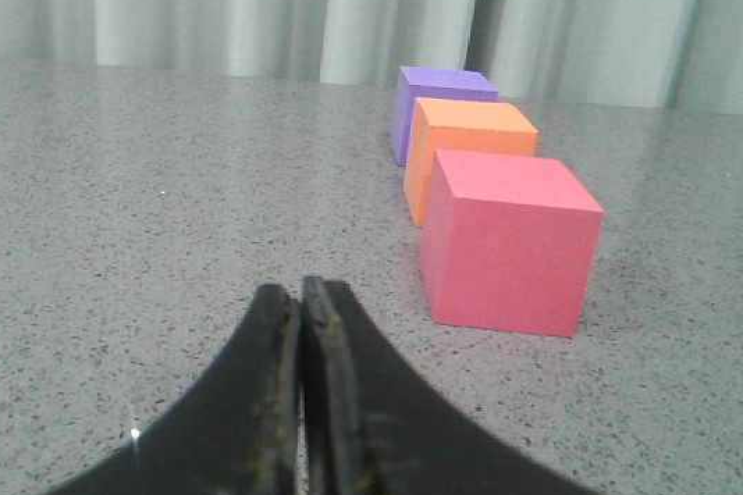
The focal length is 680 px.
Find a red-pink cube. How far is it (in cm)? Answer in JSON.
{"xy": [509, 238], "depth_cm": 28.1}
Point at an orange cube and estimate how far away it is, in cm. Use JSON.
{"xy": [444, 123], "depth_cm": 37.5}
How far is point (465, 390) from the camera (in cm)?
25.7
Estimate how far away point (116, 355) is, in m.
0.261
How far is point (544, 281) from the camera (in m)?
0.287
